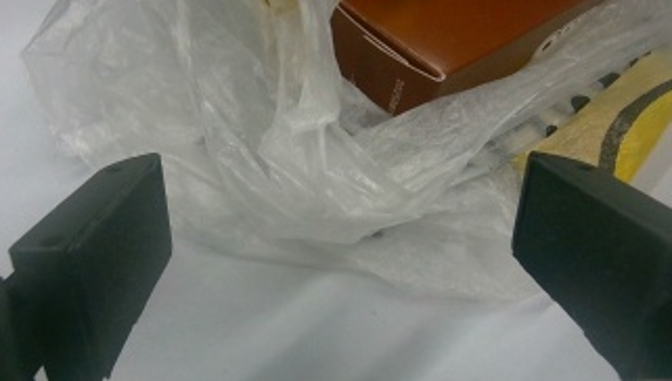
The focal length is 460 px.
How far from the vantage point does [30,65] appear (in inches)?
6.40

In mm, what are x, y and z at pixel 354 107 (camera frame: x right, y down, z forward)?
(6, -28, 157)

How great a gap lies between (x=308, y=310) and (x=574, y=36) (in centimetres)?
14.0

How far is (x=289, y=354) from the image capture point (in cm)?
13.8

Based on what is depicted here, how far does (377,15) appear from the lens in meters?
0.153

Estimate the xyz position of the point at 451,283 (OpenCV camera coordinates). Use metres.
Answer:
(0.039, 0.032, 0.157)

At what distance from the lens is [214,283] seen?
150 mm

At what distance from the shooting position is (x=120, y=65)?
6.76 inches

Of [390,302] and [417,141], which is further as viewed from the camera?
[390,302]

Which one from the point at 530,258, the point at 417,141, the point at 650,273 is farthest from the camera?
the point at 417,141

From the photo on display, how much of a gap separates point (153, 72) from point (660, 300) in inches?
6.82

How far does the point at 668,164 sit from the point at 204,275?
0.673 ft

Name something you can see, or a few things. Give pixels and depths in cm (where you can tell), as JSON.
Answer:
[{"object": "clear plastic bag", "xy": [264, 130]}, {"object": "yellow-and-black packet", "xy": [637, 114], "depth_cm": 18.1}, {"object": "long brown box", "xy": [497, 15], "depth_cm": 16.1}]

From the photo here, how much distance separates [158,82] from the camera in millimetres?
178

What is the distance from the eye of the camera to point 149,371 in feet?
0.425

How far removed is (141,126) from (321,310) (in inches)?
3.92

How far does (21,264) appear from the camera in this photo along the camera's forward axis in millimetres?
65
